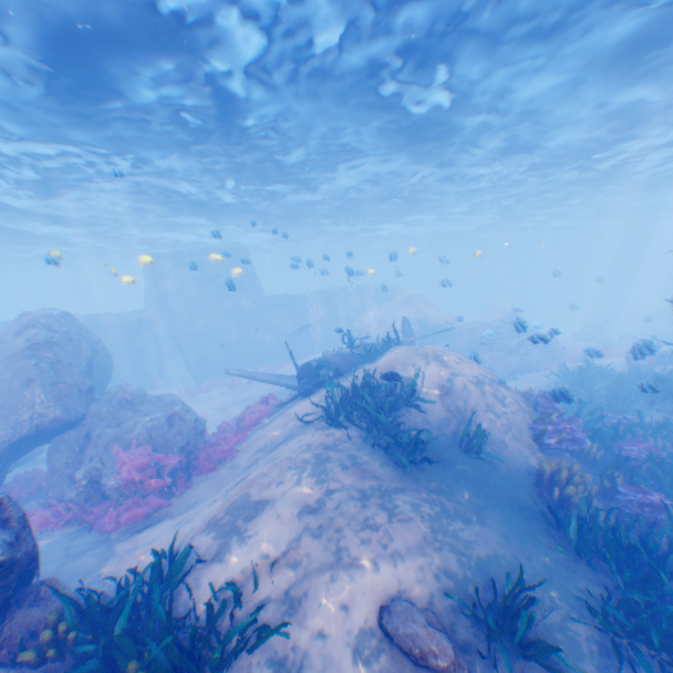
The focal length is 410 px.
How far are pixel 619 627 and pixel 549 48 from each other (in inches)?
587

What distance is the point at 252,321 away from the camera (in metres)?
34.8

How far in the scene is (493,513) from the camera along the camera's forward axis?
8591mm

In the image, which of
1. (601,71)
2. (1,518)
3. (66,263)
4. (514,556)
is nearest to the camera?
(1,518)

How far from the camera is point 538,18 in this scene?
1123cm

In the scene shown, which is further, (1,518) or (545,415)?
(545,415)

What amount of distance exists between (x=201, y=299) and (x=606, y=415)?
30.1 metres

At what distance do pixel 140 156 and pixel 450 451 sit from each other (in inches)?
704

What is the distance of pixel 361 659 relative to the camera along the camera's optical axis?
568cm

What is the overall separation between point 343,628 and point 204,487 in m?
6.06

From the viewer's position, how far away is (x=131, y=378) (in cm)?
3000

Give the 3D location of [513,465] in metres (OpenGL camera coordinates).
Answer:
(4.17, -3.04, -10.02)

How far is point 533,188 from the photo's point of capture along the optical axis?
31060mm

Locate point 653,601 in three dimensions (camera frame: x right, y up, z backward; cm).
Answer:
(484, -405, -664)

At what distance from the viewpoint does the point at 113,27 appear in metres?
9.88

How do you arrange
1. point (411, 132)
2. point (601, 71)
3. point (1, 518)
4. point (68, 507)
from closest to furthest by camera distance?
point (1, 518), point (68, 507), point (601, 71), point (411, 132)

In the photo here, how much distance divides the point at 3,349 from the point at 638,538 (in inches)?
785

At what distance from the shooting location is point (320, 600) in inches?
247

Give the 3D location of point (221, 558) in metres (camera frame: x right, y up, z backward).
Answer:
(-1.97, -3.75, -7.05)

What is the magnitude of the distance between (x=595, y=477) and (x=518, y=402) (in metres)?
2.48

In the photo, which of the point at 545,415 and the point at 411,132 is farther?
the point at 411,132

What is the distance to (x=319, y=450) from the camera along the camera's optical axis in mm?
9395

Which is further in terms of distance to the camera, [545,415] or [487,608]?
[545,415]
